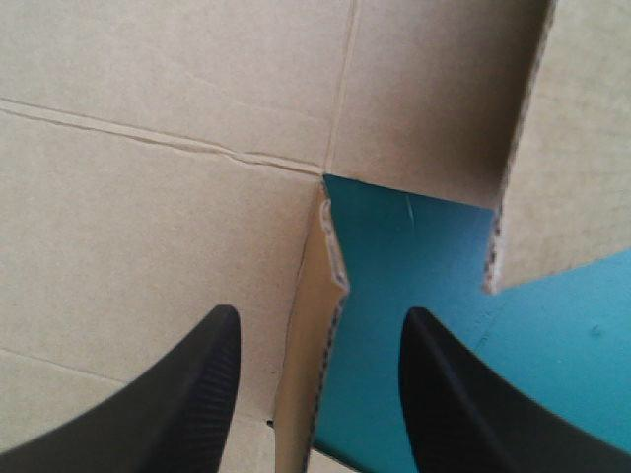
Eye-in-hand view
**Question:** How far off is the spot at (431,35) from whoever took this picture?
**Answer:** 15.5 cm

**Question:** From where this photo was taken, how far away is the spot at (289,48)?
**Answer:** 16.1 cm

**Question:** How far into the scene is the spot at (72,199), counting from the camera?
**Answer:** 18.4 cm

**Question:** Is the spot at (140,187) more than 30 cm from where the picture was taken? Reply YES or NO.
**Answer:** NO

**Question:** the depth at the spot at (234,265)?
**Answer:** 18.2 cm

